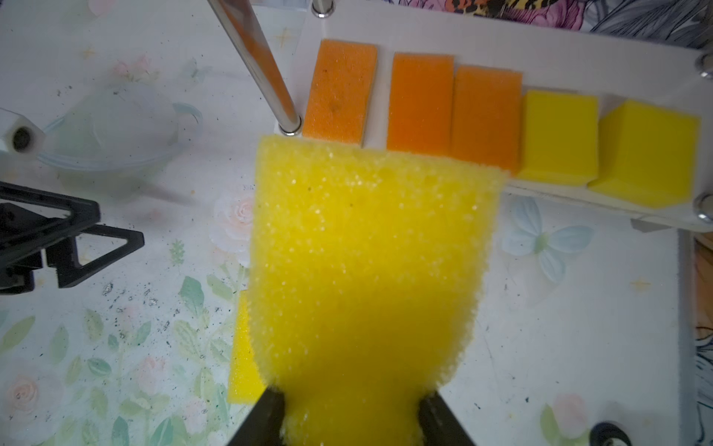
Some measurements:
<question>Where along the depth axis is the spot at (x=79, y=37), counting from the camera? In millimeters, please. Roughly is fine. Tell me briefly.</question>
<answer>417 millimetres.</answer>
<question>How far into the scene is the shelf at (x=501, y=35), counting from the camera? In millimeters, please. Roughly is fine. Tell me briefly.</question>
<answer>309 millimetres, roughly.</answer>
<question>Need depth of the metal post at (x=262, y=65) from the camera. In millimeters, please. Roughly is fine. Tell me briefly.</question>
<answer>That's 205 millimetres.</answer>
